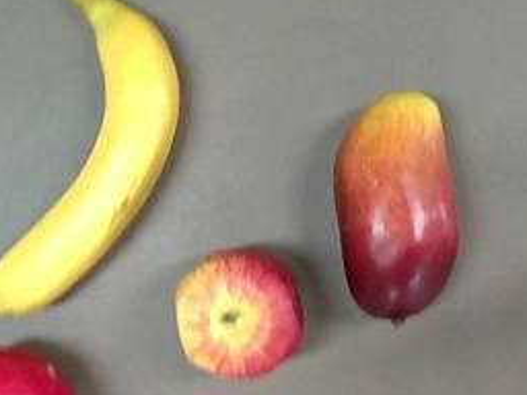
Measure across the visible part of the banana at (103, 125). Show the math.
True span ≈ 16.3 cm
Edge pixels: (56, 299), (135, 9)
Span in pixels = sqrt((135 - 56)^2 + (299 - 9)^2) = 301 px
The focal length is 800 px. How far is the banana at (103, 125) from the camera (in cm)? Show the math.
Depth = focal length * true span / span in pixels = 800 * 16.3 / 301 = 43.3 cm
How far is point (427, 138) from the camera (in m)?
0.414
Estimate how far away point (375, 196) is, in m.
0.408
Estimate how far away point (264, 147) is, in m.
0.457
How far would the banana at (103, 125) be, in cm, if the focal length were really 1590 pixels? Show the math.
Depth = focal length * true span / span in pixels = 1590 * 16.3 / 301 = 86.1 cm
